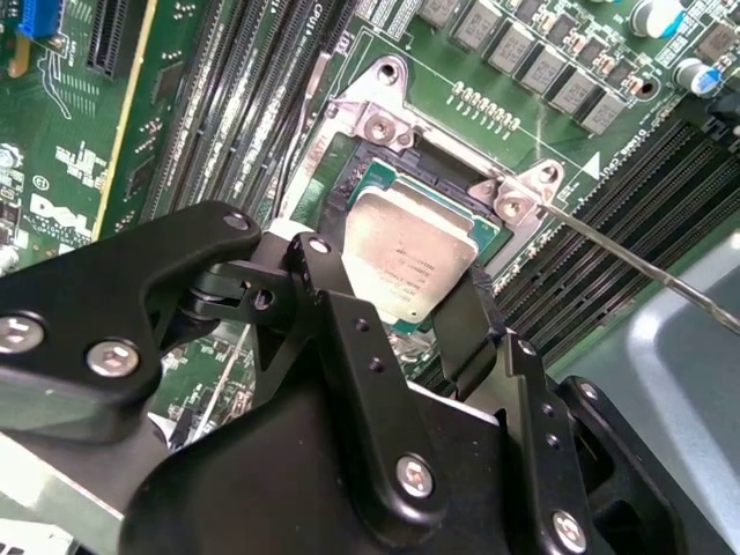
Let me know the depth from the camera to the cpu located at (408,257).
14.5 centimetres
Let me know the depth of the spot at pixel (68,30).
12.3 centimetres
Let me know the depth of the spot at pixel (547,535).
6.6 centimetres
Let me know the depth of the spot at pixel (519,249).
15.2 centimetres
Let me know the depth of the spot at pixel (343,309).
8.9 centimetres
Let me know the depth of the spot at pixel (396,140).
13.1 centimetres
